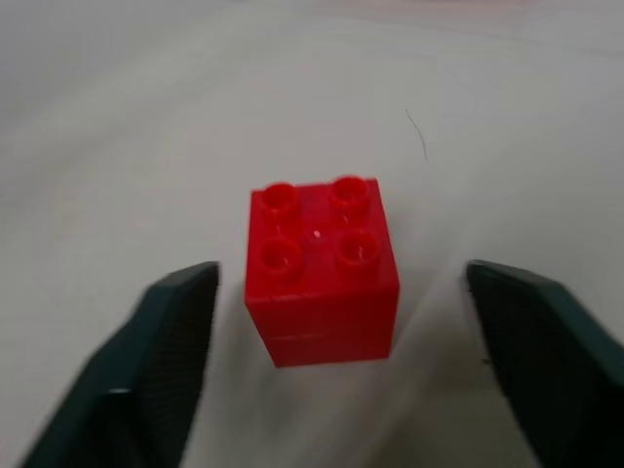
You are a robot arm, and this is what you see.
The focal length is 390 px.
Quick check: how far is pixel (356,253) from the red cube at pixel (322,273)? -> Estimated: 0.9 cm.
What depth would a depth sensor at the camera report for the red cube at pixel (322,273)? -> 7.5 cm, roughly.
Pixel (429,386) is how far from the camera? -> Its depth is about 8.8 cm.
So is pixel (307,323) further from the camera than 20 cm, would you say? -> Nope
